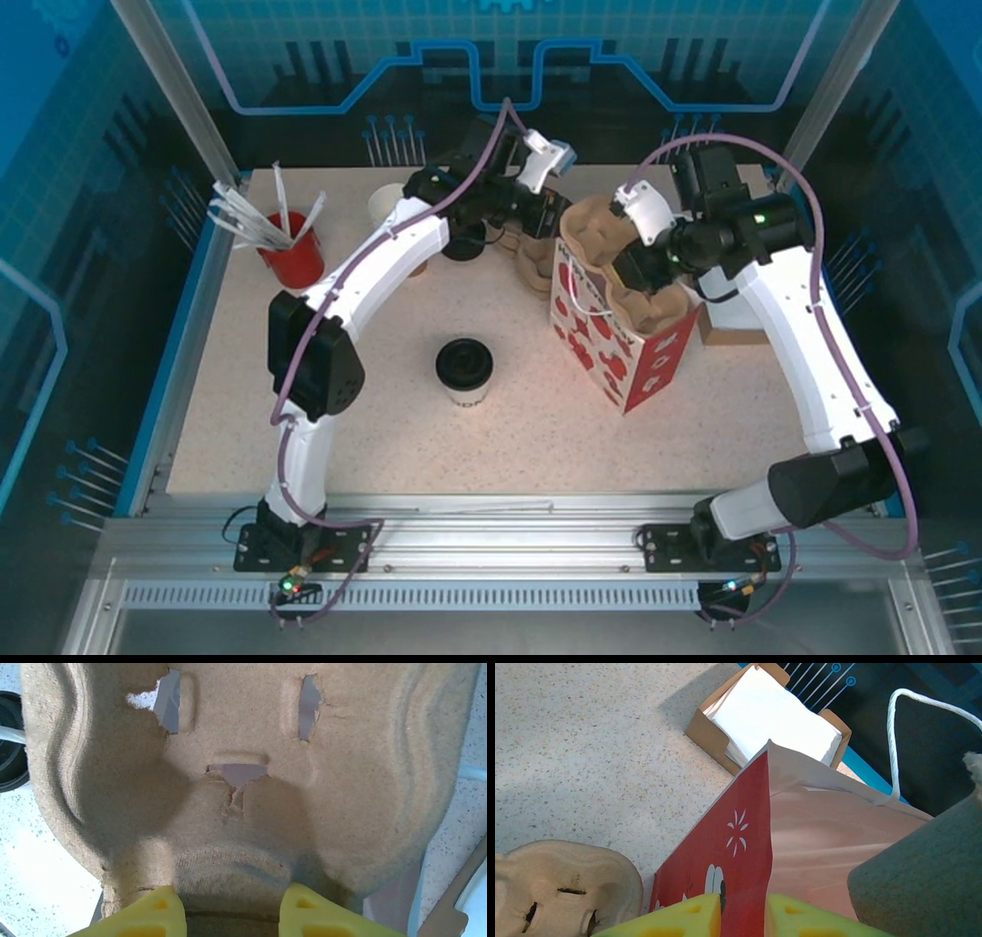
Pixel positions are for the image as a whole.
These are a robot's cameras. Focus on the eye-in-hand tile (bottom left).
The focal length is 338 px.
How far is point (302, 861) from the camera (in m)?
0.09
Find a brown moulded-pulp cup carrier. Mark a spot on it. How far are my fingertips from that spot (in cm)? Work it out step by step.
Where the fingertips would meet: at (233, 906), depth: about 9.3 cm
Brown moulded-pulp cup carrier: at (236, 700), depth: about 11.6 cm
Forward = object depth - fingertip depth = 11.6 - 9.3 = 2.3 cm
Right of the fingertips: about 0.1 cm
Down from the fingertips: about -6.2 cm
Straight-line distance = sqrt(forward^2 + right^2 + down^2) = sqrt(2.3^2 + 0.1^2 + (-6.2)^2) = 6.6 cm
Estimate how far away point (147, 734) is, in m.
0.11
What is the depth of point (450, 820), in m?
0.36
